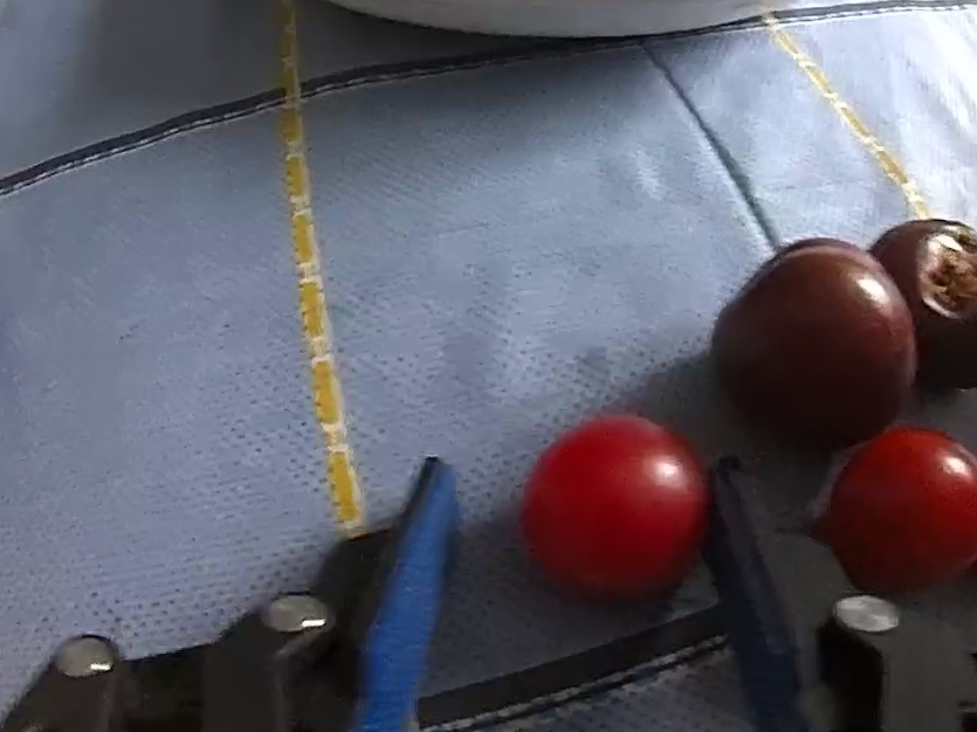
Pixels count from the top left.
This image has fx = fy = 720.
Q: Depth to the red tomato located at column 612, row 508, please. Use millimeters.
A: 103 mm
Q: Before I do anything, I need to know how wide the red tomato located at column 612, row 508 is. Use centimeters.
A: 2.9 cm
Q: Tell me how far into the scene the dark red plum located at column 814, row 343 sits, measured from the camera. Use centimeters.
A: 11.8 cm
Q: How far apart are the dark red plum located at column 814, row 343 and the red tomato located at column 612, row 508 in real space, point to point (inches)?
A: 1.8 in
